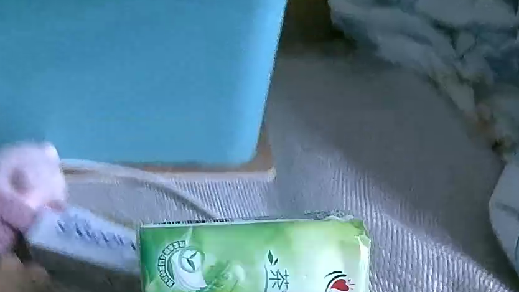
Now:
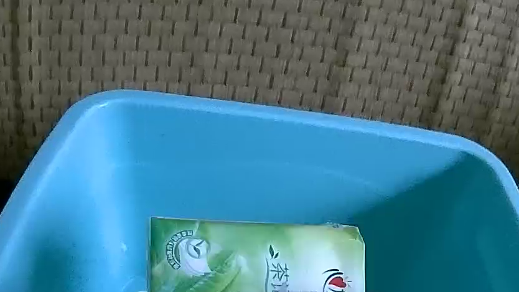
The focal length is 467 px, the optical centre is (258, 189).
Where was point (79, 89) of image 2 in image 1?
out of view
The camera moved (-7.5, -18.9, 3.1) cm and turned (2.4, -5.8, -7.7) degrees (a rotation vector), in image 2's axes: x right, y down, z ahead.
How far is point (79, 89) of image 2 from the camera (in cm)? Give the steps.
Same point in image 1: out of view, so can't triangulate
Depth by eye ≈ 33.9 cm
